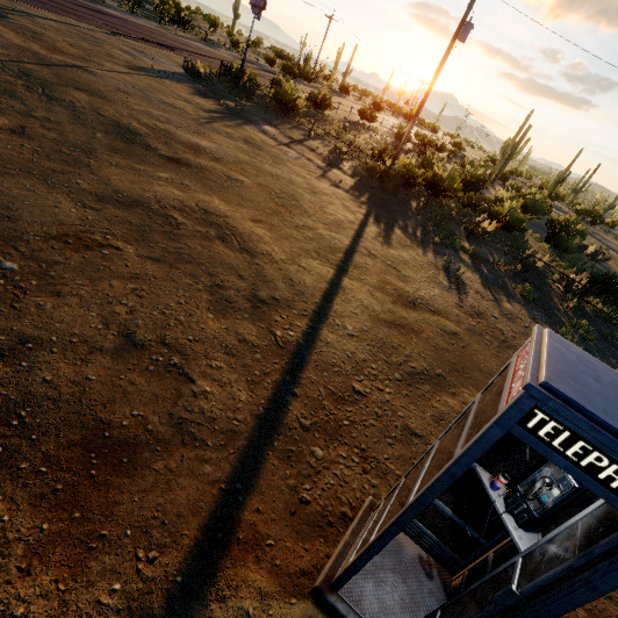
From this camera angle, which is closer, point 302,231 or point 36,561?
point 36,561

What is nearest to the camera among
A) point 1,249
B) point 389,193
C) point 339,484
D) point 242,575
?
point 242,575

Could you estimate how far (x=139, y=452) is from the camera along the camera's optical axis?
142 inches

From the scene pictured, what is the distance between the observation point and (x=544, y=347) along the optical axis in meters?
2.23

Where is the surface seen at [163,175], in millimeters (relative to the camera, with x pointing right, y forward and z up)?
(-3362, 8900, 3067)

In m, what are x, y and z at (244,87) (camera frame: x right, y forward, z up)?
(-3.57, 21.63, 12.40)

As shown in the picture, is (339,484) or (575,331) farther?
(575,331)

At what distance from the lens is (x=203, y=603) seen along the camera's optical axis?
279 cm

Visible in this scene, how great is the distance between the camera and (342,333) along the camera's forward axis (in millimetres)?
6551

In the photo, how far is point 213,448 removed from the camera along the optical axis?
391 cm

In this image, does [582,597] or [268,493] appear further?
[268,493]

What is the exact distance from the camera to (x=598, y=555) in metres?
1.94

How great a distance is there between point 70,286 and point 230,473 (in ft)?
10.8

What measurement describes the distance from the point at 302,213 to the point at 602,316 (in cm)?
1308

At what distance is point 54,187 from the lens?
6.76 metres

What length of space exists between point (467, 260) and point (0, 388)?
44.9ft

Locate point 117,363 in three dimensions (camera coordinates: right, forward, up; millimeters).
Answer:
(-2190, 4335, -629)

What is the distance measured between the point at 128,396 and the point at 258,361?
5.67 ft

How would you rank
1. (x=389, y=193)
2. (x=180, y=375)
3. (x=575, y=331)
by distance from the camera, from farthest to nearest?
(x=389, y=193), (x=575, y=331), (x=180, y=375)

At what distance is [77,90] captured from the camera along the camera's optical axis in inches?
439

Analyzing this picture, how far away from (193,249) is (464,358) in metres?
5.83

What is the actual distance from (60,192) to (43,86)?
5.91 meters

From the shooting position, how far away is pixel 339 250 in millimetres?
9578
